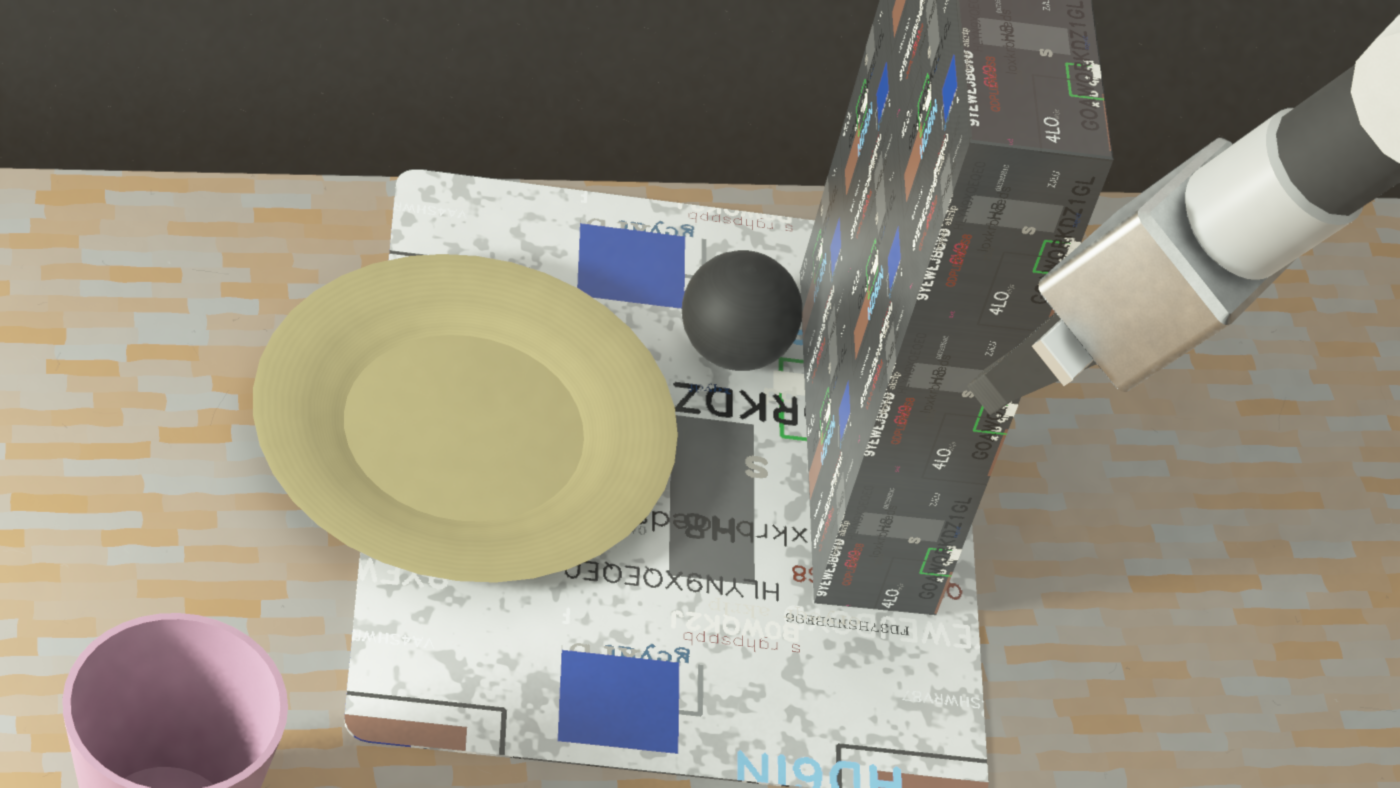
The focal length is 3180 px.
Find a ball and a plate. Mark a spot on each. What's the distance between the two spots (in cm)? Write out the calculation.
Ball: pixel (742, 310), depth ~ 146.3 cm
Plate: pixel (464, 418), depth ~ 145.1 cm
Offset across the image ~ 13.6 cm
Depth offset = 146.3 - 145.1 = 1.2 cm
Total distance = sqrt(offset across the image**2 + depth offset**2) = sqrt(13.6**2 + 1.2**2) = 13.7 cm
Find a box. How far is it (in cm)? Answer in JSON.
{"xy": [937, 274], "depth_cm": 125.8}
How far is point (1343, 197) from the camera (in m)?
1.08
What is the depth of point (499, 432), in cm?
144.9
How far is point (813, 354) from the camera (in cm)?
149.0
